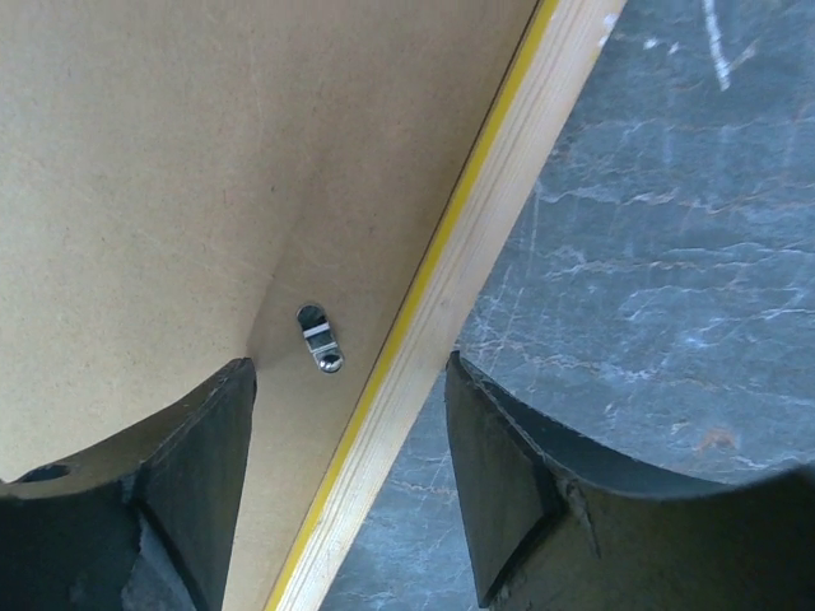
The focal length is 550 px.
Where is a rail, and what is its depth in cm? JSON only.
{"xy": [493, 229], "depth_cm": 14.6}
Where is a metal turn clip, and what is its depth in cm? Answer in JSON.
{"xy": [321, 339], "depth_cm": 15.7}
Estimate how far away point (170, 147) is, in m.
0.132
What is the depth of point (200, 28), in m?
0.122
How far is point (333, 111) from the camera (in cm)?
13.3
